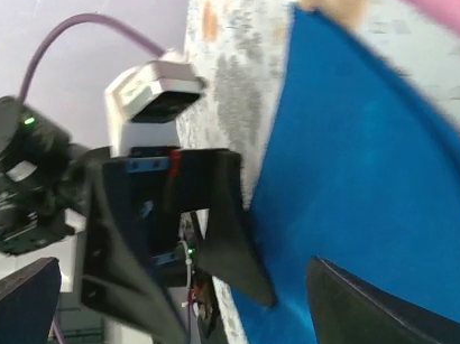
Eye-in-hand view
If we only count the gripper's forward direction, how far is the blue cloth near (370, 186) from the fingertips, in millimetres? No need to be exact. Answer: 56 millimetres
left or right of the jaws: the blue cloth near (370, 186) Answer: right
